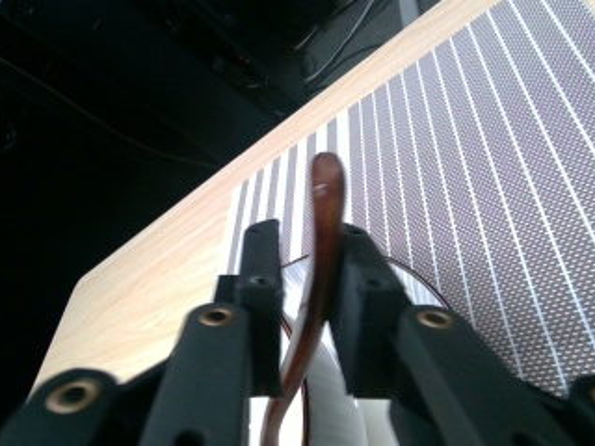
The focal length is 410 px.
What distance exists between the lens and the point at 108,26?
1285 mm

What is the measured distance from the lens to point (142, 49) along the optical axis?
134.9 centimetres

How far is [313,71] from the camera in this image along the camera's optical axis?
6.350 feet

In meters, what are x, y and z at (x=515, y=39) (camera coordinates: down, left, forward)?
(-0.106, -0.126, 0.245)

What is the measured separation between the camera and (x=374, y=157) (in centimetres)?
28.5

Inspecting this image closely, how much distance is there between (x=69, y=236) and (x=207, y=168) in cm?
58.6

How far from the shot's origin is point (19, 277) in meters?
1.16

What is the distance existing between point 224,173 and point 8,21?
123.5 cm

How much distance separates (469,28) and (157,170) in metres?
1.45

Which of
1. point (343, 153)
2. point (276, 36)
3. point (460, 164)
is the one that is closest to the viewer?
point (460, 164)

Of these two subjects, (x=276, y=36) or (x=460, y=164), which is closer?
(x=460, y=164)

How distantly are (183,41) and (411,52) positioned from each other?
135.3cm

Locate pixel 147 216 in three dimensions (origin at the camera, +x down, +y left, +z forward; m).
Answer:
(-0.026, 0.601, 1.572)

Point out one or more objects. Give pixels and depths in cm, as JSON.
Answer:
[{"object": "handle", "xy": [322, 242], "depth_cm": 8.6}]

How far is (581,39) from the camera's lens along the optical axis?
0.21 m

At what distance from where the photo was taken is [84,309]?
615 mm

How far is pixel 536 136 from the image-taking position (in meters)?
0.21

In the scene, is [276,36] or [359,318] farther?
[276,36]
